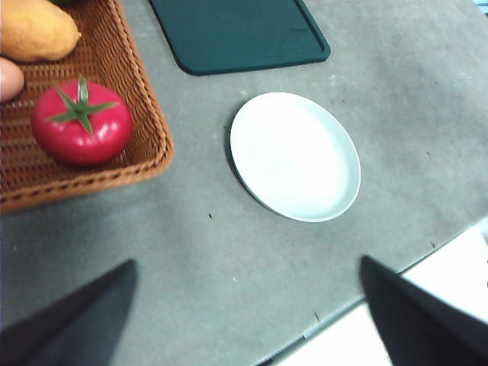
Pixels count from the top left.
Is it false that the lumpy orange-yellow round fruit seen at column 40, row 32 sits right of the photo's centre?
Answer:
Yes.
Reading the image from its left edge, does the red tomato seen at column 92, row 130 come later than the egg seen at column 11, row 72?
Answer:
Yes.
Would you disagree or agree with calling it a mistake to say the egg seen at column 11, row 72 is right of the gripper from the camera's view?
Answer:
Agree.
